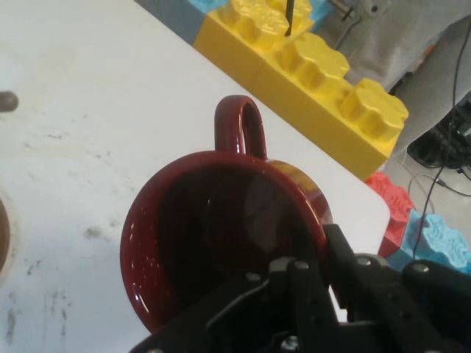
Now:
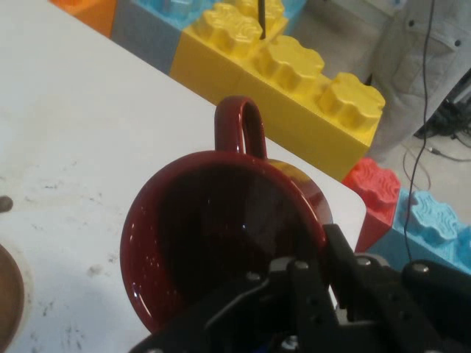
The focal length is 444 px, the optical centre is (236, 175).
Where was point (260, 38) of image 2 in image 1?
[285, 34]
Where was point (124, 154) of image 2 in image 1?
[139, 116]
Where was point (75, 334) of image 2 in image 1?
[61, 301]
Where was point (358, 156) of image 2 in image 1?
[376, 166]
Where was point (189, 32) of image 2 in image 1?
[214, 17]
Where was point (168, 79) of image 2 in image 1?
[191, 51]
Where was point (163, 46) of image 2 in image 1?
[185, 29]
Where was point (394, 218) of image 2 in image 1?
[403, 238]
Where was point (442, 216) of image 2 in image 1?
[453, 243]
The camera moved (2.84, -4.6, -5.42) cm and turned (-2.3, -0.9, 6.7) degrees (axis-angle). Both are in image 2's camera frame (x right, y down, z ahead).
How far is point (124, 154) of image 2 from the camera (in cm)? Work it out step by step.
Same point in image 1: (139, 116)
Lens distortion: small
With the camera's turn undone = (139, 116) rotated by (2.3, 0.9, -6.7) degrees = (138, 109)
Disparity in y = 109 − 154 = -45 px
Pixels from centre = 109 − 175 = -66 px
Depth = (focal length × move down − pixels from centre × move ahead) / disparity = (444 × (-4.6) − (-66) × (-5.42)) / (-45) = (-2042.4 − 357.72) / (-45) = -2400.12 / (-45) = 53.3 cm
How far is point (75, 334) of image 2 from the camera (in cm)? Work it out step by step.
Same point in image 1: (61, 301)
Lens distortion: small
With the camera's turn undone = (61, 301) rotated by (2.3, 0.9, -6.7) degrees = (85, 300)
Disparity in y = 300 − 334 = -34 px
Pixels from centre = 300 − 175 = 125 px
Depth = (focal length × move down − pixels from centre × move ahead) / disparity = (444 × (-4.6) − 125 × (-5.42)) / (-34) = (-2042.4 − (-677.5)) / (-34) = -1364.9 / (-34) = 40.1 cm
